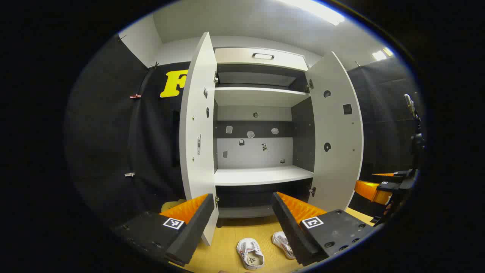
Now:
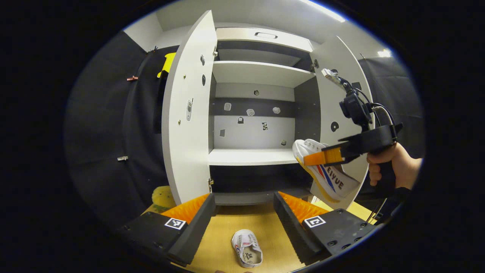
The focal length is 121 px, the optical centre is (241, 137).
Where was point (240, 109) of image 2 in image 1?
[240, 132]
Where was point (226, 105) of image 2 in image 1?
[228, 128]
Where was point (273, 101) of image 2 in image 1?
[271, 122]
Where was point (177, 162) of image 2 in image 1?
[194, 189]
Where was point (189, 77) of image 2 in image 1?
[196, 117]
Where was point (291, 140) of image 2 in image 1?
[290, 158]
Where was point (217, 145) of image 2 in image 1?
[221, 165]
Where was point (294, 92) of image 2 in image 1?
[291, 112]
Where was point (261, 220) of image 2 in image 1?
[263, 230]
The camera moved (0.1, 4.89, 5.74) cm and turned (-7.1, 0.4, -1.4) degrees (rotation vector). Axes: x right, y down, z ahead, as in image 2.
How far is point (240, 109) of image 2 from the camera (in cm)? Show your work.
Match in image 1: (240, 132)
Lens distortion: small
With the camera's turn undone = (240, 132) rotated by (7.1, -0.4, 1.4) degrees = (239, 117)
Parallax in y = 117 − 109 = 8 px, too small to triangulate
Estimated depth ≈ 68.9 cm
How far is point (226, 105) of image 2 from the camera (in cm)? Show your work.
Match in image 1: (228, 128)
Lens distortion: too large to triangulate
Estimated depth ≈ 68.2 cm
